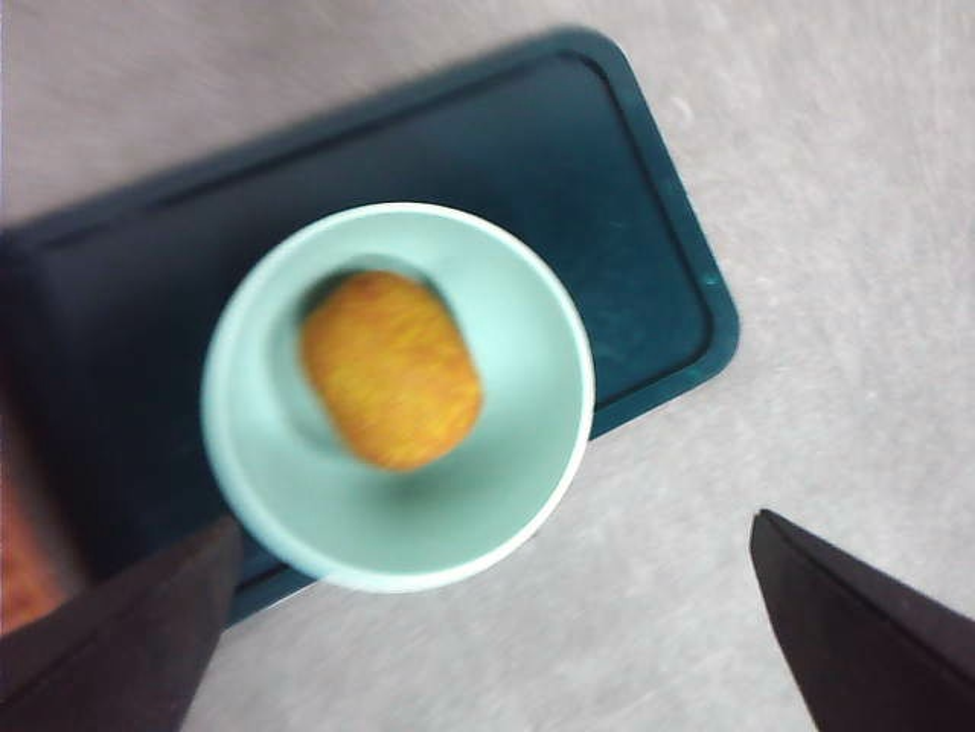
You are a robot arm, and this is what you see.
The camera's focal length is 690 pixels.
width of the orange-brown fruit (cm)? Answer in JSON.
=> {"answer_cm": 5}
What's the camera's distance to the orange-brown fruit (cm)? Answer in JSON.
=> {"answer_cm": 23}
